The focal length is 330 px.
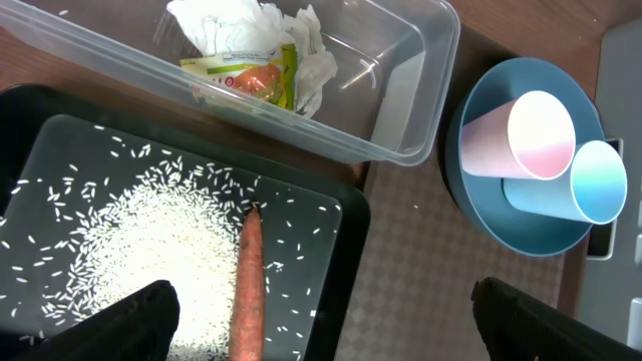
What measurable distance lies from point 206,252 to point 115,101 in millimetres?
140

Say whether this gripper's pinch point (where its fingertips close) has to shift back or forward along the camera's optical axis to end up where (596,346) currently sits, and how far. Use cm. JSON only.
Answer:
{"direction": "back", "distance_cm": 3.7}

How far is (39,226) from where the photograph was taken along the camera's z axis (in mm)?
235

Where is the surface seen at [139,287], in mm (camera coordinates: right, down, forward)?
(-142, 82, 251)

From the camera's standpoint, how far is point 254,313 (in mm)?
256

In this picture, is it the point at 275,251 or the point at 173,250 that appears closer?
the point at 173,250

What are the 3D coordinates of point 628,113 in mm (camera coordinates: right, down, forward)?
(367, -81, 389)

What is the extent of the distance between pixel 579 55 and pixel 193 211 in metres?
0.512

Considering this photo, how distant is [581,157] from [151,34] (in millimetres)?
408

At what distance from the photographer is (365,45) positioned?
315 millimetres

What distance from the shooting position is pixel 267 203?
286 millimetres

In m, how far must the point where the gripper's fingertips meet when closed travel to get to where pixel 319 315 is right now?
0.213

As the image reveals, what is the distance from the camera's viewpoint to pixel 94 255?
9.60 inches

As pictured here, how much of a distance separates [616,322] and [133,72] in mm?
515

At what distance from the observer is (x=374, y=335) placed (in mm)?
310

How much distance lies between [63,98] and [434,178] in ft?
1.086

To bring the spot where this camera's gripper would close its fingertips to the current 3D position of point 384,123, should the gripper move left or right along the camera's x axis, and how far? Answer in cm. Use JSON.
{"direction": "right", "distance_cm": 5.7}

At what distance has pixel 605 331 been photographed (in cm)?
35.3

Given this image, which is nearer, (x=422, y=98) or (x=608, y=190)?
(x=422, y=98)

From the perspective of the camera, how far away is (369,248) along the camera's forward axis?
313mm

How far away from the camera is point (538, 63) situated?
0.339 m

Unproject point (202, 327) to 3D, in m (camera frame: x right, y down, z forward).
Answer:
(-0.098, 0.118, 0.261)

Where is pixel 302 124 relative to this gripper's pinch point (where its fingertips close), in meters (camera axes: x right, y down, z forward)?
(-0.013, -0.071, 0.119)

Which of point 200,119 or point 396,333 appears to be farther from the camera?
point 396,333

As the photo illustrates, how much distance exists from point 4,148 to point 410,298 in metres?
0.354
